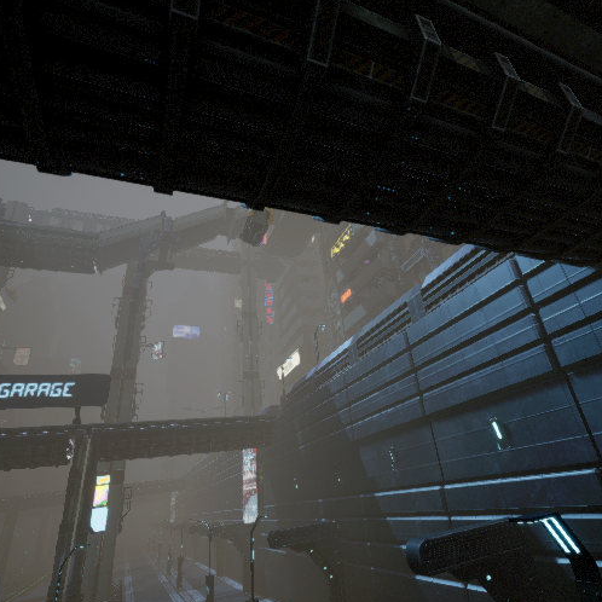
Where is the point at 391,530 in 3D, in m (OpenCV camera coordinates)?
(3.84, 9.49, 16.51)

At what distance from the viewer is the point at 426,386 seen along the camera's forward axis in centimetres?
1495

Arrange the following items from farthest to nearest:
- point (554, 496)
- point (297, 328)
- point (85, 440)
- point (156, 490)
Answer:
point (156, 490) → point (297, 328) → point (85, 440) → point (554, 496)

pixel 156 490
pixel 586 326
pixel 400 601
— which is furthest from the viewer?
pixel 156 490

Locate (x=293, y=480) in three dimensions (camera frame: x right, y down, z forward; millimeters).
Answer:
(-388, 12335, 27829)

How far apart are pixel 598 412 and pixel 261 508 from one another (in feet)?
97.8

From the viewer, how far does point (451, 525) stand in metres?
13.5

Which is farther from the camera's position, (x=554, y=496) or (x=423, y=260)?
(x=423, y=260)

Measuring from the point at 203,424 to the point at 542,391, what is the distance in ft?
82.2

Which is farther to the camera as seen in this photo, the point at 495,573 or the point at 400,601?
the point at 400,601

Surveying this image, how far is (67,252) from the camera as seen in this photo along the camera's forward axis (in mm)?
37648

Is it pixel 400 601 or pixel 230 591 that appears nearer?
pixel 400 601

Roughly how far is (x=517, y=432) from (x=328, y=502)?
13874 millimetres

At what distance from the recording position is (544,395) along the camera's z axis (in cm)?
1051

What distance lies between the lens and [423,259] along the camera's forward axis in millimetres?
32503

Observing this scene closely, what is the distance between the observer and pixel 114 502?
34911 mm

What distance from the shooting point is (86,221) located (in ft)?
190

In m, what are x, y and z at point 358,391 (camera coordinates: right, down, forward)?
(3.01, 4.51, 19.83)

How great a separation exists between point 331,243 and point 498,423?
41337mm

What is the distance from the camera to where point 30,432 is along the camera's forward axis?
2736 cm

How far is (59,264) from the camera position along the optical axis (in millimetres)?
38075

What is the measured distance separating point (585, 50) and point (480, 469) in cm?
1180

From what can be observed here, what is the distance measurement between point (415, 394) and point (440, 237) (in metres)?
9.83
